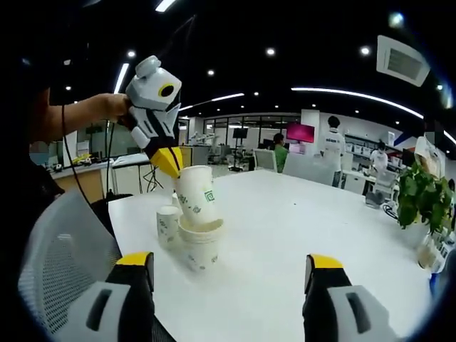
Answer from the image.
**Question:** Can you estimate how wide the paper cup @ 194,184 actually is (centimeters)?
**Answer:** 5 cm

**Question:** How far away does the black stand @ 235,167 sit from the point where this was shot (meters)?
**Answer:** 4.92 m

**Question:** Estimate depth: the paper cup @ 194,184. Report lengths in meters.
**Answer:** 0.21 m

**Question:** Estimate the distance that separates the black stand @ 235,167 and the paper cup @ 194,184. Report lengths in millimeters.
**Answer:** 4749 mm

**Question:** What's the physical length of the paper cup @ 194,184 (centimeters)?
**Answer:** 9 cm

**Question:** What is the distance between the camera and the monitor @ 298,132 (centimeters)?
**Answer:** 277 cm

